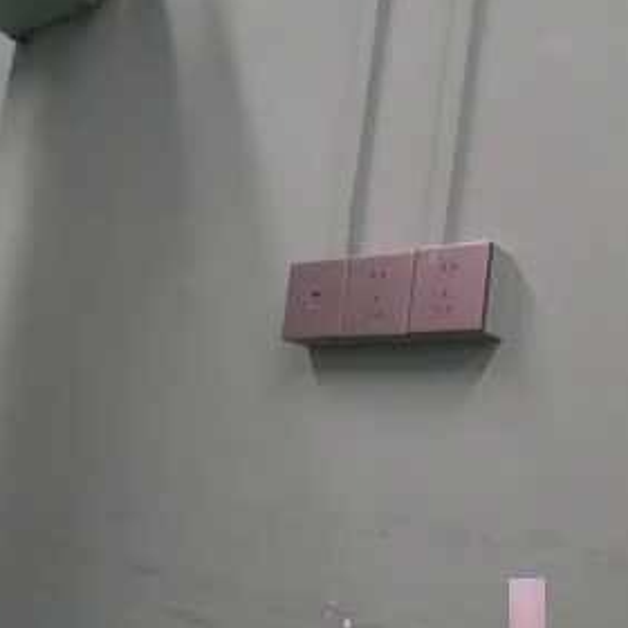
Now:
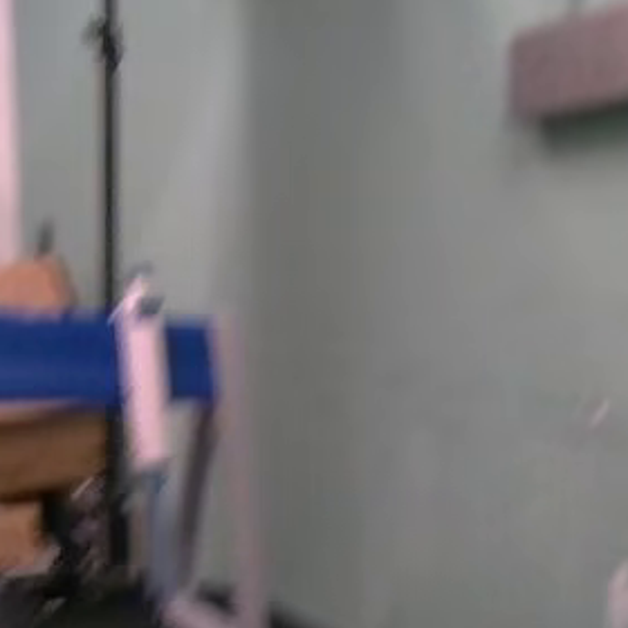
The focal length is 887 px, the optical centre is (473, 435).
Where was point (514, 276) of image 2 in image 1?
[272, 487]
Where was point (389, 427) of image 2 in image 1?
[125, 627]
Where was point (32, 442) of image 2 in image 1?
out of view
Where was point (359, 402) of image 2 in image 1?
[96, 598]
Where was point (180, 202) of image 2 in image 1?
out of view
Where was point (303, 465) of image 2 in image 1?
out of view
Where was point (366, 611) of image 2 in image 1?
out of view
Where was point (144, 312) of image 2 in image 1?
out of view
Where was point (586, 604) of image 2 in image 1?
out of view
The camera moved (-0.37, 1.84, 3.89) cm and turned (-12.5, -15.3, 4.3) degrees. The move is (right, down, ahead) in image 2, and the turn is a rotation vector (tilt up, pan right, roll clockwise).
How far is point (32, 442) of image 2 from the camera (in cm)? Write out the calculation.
Same point in image 1: out of view, so can't triangulate
Depth by eye ≈ 174.5 cm
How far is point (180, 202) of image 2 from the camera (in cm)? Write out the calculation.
Same point in image 1: out of view, so can't triangulate
Depth by eye ≈ 159.5 cm
